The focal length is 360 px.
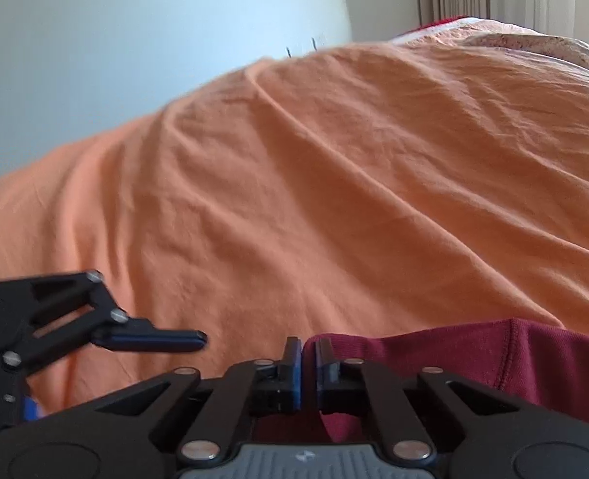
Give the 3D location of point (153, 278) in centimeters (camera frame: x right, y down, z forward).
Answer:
(-10.6, 2.8, 25.6)

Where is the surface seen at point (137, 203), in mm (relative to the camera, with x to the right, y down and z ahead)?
(-143, -34, 306)

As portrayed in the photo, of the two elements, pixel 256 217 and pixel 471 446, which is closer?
pixel 471 446

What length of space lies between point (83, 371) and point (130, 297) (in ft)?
0.221

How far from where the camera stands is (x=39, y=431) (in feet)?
0.171

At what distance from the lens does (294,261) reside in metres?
0.254

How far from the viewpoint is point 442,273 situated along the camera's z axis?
0.230m

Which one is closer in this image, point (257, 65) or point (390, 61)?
point (390, 61)

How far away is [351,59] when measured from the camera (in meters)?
0.408

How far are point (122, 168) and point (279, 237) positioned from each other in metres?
0.205

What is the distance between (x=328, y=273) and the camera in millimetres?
250

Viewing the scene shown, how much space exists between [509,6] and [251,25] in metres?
1.659

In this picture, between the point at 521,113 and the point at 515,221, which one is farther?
the point at 521,113

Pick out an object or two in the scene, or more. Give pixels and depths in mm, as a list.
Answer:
- pale wall [109, 29]: 1102 mm
- wrinkled orange sheet [351, 194]: 279 mm

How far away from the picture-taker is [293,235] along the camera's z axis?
270 millimetres

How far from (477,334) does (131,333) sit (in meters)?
0.182

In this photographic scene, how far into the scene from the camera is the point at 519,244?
0.224 meters

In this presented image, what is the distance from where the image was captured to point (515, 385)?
0.500ft
